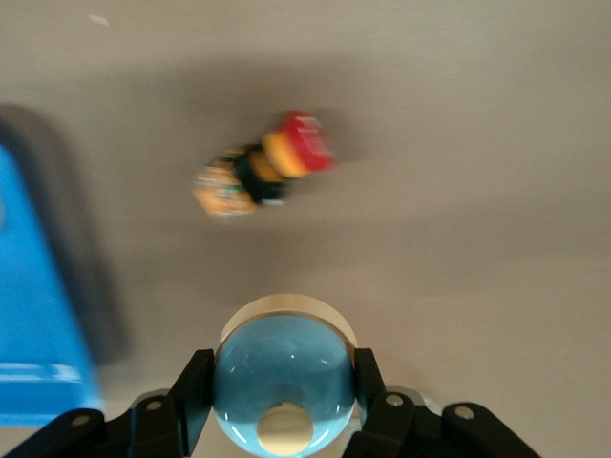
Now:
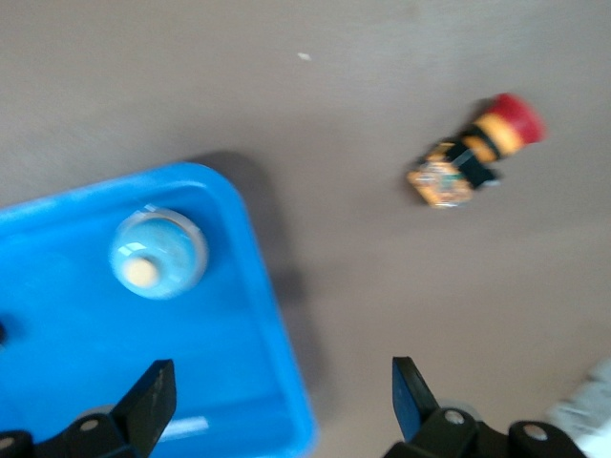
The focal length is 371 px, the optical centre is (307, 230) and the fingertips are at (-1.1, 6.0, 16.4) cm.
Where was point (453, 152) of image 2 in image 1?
[238, 162]
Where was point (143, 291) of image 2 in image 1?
out of view
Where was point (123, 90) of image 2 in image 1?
out of view
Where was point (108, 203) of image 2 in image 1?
out of view
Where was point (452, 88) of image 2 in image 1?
[254, 92]
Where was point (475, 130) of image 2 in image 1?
[260, 145]
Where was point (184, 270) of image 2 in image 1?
out of view
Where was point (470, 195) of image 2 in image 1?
[251, 209]
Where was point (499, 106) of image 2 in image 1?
[288, 126]
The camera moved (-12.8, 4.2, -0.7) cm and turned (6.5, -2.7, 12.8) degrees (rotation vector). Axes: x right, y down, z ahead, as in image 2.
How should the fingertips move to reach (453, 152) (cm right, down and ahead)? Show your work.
In image 1: (238, 162)
Lens distortion: small
With the camera's turn undone = (238, 162) rotated by (-6.5, 2.7, -12.8) degrees = (248, 219)
Parallax in x = 248 − 453 = -205 px
Pixels from centre = 248 − 307 = -59 px
Depth = (focal length × move right − pixels from centre × move ahead) ÷ parallax = (371 × (-12.8) − (-59) × (-0.7)) ÷ (-205) = (-4748.8 − 41.3) ÷ (-205) = -4790.1 ÷ (-205) = 23.4 cm
Right of the camera = (x − centre x) × depth ÷ focal length = (453 − 307) × 23.4 ÷ 371 = 9.2 cm
Down from the camera = (y − centre y) × depth ÷ focal length = (152 − 230) × 23.4 ÷ 371 = -4.9 cm
Offset = (right, down, depth) − fingertips = (9.2, -4.9, 23.4) − (-1.1, 6.0, 16.4) = (10.3, -10.9, 7.0) cm
Between the fingers? no
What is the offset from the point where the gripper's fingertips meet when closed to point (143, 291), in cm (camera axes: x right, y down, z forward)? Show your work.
In image 1: out of view, so can't triangulate
Depth by eye ≈ 24.9 cm
Right of the camera = (x − centre x) × depth ÷ focal length = (143 − 307) × 24.9 ÷ 371 = -11.0 cm
Down from the camera = (y − centre y) × depth ÷ focal length = (291 − 230) × 24.9 ÷ 371 = 4.1 cm
Offset = (right, down, depth) − fingertips = (-11.0, 4.1, 24.9) − (-1.1, 6.0, 16.4) = (-9.9, -1.9, 8.5) cm
Between the fingers? no
